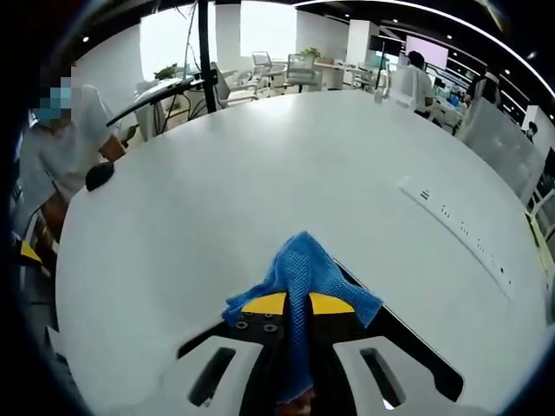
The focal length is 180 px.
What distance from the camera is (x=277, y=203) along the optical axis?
20.8 cm

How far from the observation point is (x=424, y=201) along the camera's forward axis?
21.6cm

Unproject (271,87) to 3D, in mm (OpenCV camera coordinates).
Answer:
(-309, -2573, 3155)

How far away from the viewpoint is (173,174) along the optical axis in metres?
0.247

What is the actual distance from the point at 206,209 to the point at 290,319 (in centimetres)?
15.6

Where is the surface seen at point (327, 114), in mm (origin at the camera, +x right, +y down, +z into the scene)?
(101, -241, 405)

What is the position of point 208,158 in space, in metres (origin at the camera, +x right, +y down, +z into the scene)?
(-0.128, -0.087, 0.272)

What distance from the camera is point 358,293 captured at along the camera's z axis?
10.9cm

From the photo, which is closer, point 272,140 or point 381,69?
point 272,140

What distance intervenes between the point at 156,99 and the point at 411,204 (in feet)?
2.085

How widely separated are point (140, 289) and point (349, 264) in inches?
8.31

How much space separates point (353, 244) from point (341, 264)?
0.028m

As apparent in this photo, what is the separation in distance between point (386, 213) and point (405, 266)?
0.071 m

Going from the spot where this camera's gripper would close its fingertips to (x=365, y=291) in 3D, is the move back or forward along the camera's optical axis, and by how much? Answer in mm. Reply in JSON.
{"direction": "back", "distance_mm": 19}

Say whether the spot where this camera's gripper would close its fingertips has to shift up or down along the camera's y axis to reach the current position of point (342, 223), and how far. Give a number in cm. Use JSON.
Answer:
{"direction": "up", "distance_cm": 4.2}

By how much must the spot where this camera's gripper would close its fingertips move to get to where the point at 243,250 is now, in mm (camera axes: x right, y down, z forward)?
(-53, -18, 40)

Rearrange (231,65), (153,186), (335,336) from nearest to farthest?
1. (335,336)
2. (153,186)
3. (231,65)

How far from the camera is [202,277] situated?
147 mm

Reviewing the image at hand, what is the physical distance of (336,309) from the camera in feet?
0.287

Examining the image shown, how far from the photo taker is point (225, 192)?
8.58 inches

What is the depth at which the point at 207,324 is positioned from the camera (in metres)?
0.119

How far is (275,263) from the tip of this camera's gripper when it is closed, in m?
0.026

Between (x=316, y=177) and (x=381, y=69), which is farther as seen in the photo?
(x=381, y=69)

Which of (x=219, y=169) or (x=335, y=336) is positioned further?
(x=219, y=169)

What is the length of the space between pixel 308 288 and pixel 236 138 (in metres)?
0.296

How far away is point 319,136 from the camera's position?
1.045 ft

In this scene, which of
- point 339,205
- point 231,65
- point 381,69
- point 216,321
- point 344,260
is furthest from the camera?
point 231,65
